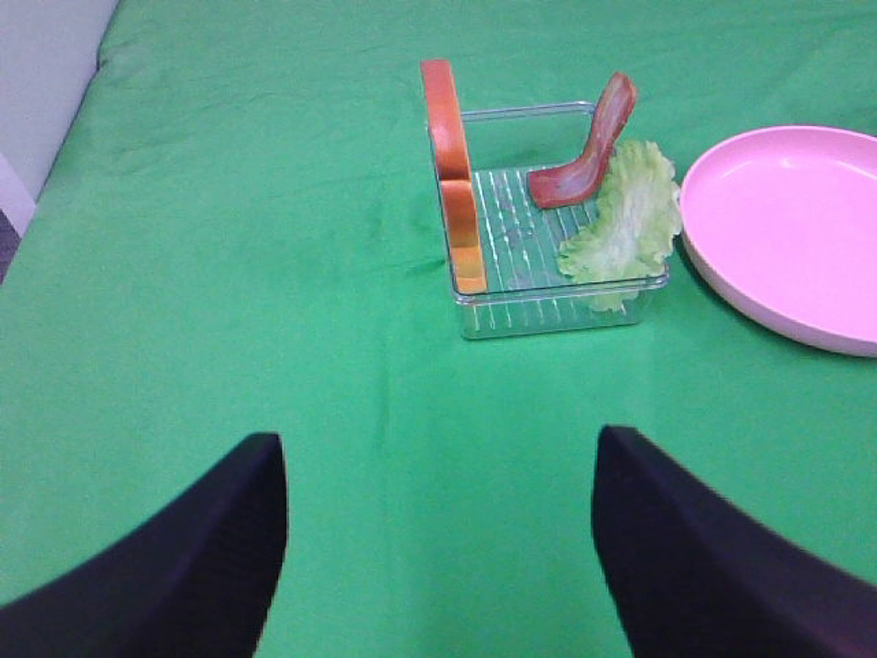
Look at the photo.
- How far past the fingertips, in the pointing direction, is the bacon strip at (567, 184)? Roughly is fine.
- approximately 43 centimeters
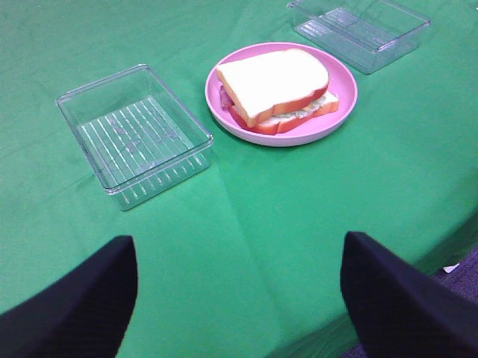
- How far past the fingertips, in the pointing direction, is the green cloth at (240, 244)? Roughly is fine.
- approximately 23 centimeters
